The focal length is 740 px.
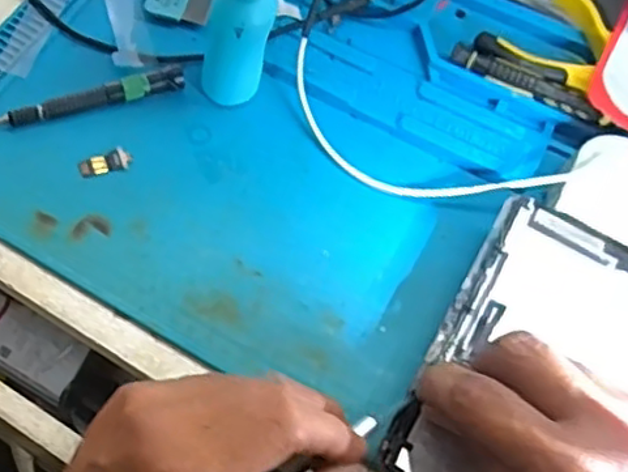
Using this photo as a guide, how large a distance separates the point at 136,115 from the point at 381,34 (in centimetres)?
17.5

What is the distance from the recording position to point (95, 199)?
399 mm

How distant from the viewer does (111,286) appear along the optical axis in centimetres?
37.8

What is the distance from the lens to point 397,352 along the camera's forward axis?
39.8cm

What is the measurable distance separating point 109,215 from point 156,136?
0.059 m

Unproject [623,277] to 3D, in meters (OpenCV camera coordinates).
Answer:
(0.146, 0.021, 0.416)

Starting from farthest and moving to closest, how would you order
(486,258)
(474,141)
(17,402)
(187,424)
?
(474,141), (486,258), (17,402), (187,424)

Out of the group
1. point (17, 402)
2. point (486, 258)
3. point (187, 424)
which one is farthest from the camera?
point (486, 258)

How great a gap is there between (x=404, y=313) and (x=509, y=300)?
1.99 inches

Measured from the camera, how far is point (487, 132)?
1.559 feet

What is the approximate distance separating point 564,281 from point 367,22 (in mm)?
208

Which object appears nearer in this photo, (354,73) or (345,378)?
(345,378)

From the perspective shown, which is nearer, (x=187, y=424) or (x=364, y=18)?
(x=187, y=424)

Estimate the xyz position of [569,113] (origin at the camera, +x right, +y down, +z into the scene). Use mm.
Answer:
(145, -74, 492)

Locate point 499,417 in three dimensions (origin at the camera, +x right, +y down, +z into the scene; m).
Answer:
(0.064, 0.067, 0.299)

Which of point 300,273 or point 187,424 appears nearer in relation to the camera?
point 187,424

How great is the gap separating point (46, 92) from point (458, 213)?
25.1 cm

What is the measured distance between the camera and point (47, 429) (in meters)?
0.356

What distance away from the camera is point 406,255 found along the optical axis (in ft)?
1.398

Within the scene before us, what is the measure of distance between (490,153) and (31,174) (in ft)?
0.873

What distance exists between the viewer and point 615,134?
465 mm

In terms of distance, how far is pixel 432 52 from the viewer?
1.647 ft

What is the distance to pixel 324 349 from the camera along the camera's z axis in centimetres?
39.1
